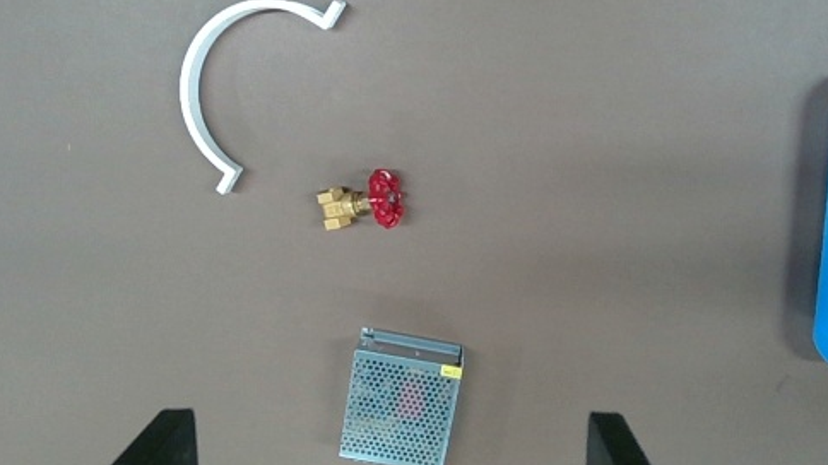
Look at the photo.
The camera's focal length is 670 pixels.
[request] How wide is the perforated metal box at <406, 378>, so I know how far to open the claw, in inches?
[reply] 3.9 inches.
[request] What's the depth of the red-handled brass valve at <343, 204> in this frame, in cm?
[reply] 58.7 centimetres.
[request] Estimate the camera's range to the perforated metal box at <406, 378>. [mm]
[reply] 605 millimetres.
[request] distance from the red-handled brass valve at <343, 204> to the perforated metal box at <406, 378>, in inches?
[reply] 6.7 inches.
